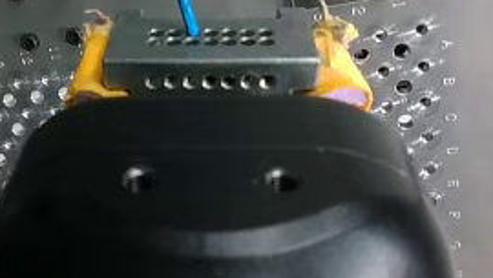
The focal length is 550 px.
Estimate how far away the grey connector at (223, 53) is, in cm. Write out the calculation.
Real size ≈ 4.7 cm
Edge pixels: (104, 57), (315, 50)
Size in the image = √((315 − 104)² + (57 − 50)²) = 211 px
Depth = focal length × real size / size in the image = 550 × 4.7 / 211 = 12.3 cm
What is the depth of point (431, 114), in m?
0.30
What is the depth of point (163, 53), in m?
0.12
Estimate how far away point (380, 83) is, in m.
0.30
